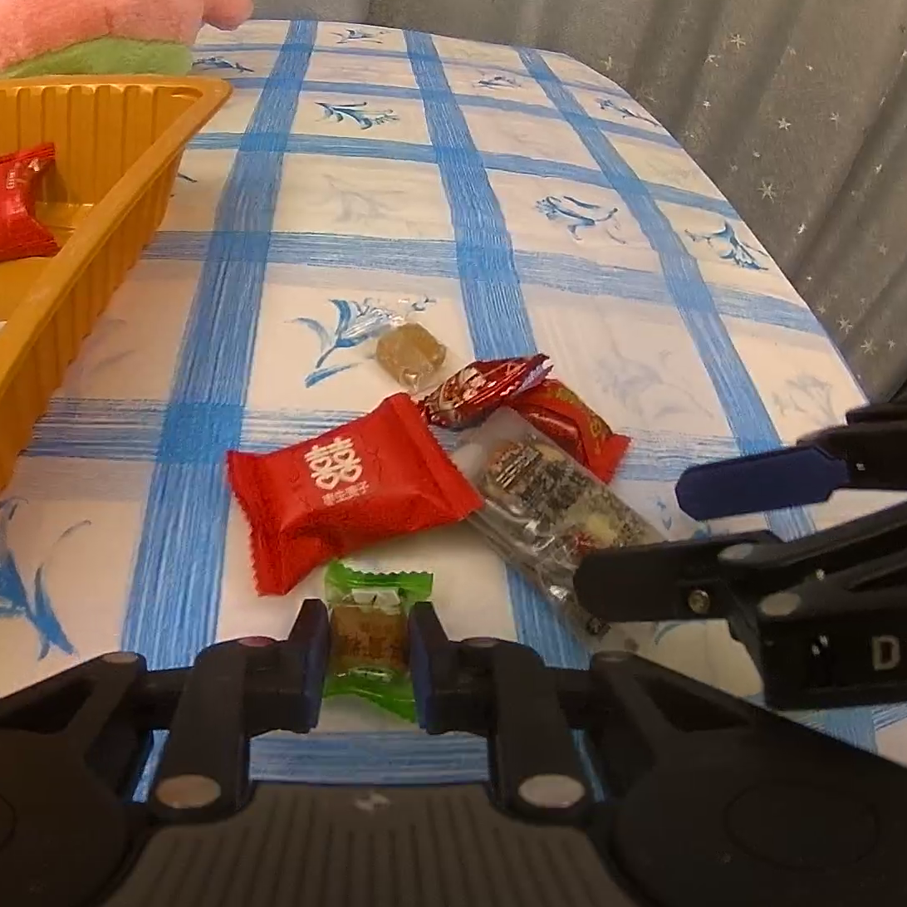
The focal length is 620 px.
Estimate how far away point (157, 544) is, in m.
0.182
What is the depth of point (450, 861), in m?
0.049
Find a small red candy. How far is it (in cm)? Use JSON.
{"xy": [472, 393], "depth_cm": 19.4}
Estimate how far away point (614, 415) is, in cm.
23.4
